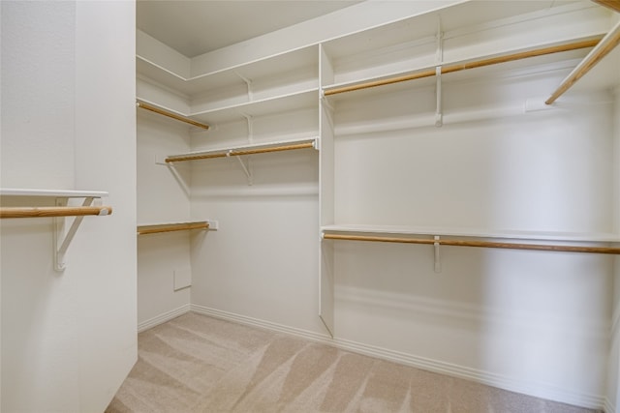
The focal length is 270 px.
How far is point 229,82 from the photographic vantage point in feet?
8.23

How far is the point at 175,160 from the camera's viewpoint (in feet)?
8.23

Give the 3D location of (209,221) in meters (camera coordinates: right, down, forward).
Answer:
(-1.00, 0.15, 2.70)

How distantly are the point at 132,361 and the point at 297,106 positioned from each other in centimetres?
202

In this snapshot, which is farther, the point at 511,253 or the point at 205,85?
the point at 205,85

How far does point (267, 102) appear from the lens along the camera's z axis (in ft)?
6.94

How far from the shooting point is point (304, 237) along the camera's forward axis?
2256 millimetres

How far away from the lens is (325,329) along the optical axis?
217 cm

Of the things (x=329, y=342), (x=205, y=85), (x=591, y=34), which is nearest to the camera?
(x=591, y=34)

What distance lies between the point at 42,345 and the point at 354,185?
187cm

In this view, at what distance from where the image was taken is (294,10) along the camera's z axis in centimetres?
208

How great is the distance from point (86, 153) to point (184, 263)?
1776mm

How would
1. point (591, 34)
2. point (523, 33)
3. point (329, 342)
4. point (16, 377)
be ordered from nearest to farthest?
1. point (16, 377)
2. point (591, 34)
3. point (523, 33)
4. point (329, 342)

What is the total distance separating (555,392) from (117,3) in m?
3.16

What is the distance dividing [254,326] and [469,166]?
215 centimetres

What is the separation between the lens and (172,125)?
262 centimetres

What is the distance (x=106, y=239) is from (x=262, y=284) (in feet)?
4.51

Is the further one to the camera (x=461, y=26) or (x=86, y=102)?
(x=461, y=26)

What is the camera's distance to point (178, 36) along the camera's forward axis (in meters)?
2.38

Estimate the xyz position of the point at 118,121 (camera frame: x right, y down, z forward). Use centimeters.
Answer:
(-97, -43, 138)

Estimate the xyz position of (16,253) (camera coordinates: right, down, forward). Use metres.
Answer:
(-1.11, 0.18, 1.03)

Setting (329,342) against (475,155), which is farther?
(329,342)

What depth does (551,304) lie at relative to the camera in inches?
61.4
